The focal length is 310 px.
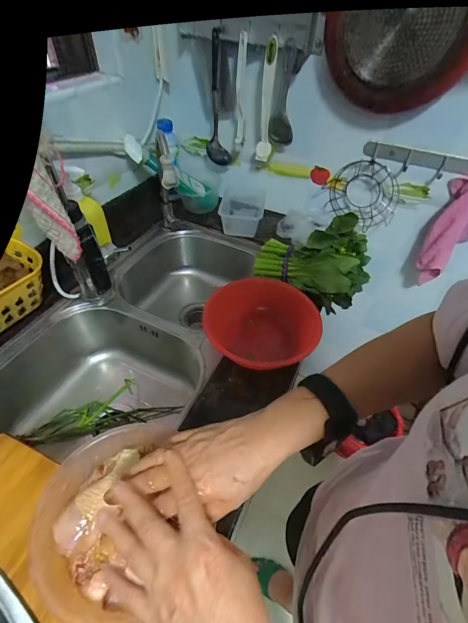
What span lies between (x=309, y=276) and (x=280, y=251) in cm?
9.6

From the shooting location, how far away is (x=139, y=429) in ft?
1.29

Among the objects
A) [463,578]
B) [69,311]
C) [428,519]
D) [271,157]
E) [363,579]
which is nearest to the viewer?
[463,578]

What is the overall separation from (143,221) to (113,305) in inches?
12.24

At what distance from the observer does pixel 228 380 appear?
1.756 feet

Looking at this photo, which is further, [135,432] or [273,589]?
[273,589]

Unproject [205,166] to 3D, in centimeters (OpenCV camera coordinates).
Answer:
(-9.1, -46.0, 98.5)

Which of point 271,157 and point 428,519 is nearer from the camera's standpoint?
point 428,519

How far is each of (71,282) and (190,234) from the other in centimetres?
37.0

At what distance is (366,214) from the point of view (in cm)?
89.8

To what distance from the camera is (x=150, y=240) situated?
93.0 centimetres

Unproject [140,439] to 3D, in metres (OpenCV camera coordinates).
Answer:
(-0.121, 0.165, 0.400)

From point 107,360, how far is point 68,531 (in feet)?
1.53

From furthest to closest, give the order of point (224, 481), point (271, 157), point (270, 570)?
point (270, 570), point (271, 157), point (224, 481)

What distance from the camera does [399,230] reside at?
2.944 feet

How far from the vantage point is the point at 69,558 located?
0.33 metres

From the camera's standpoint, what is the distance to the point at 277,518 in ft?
3.55

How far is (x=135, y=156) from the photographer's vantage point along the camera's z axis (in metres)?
0.76

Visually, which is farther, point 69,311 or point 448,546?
point 69,311

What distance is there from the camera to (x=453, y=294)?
29.2 cm

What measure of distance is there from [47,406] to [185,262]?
0.53 metres

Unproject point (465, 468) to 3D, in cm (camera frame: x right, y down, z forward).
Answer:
(11.3, 7.7, 15.2)

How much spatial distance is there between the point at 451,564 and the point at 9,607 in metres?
0.42
